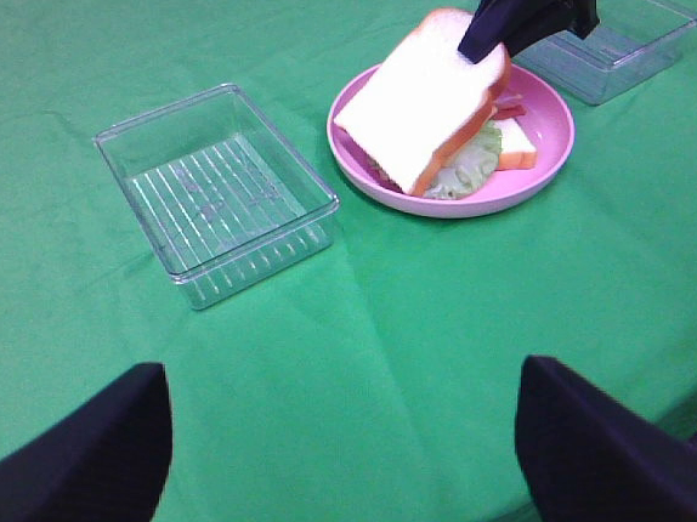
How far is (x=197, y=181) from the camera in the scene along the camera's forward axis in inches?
20.84

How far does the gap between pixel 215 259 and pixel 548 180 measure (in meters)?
0.265

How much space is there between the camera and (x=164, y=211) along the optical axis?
0.507 m

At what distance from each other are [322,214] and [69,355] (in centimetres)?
20.3

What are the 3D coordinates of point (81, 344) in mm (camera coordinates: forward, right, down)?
(428, -189, 59)

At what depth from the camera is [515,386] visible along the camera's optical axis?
0.392m

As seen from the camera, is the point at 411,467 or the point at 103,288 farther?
the point at 103,288

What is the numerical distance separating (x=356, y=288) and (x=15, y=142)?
0.379 m

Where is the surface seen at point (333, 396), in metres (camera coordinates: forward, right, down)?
(0.392, -0.010, 0.088)

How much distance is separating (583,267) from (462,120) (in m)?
0.142

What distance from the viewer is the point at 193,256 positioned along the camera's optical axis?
47.3cm

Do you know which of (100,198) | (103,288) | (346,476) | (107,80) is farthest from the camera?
(107,80)

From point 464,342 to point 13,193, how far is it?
411 millimetres

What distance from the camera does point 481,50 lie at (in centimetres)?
44.7

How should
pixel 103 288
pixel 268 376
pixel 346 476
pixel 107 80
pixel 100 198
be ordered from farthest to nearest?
pixel 107 80, pixel 100 198, pixel 103 288, pixel 268 376, pixel 346 476

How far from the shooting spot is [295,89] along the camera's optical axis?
2.012 feet

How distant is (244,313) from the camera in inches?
17.20

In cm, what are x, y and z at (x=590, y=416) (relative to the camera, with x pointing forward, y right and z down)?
(9.3, 3.7, 2.4)

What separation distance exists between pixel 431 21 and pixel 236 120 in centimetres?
19.9

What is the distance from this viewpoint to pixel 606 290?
1.430 ft

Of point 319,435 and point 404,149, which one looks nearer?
point 319,435

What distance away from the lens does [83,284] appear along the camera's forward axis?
0.461 m

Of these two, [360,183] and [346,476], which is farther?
[360,183]
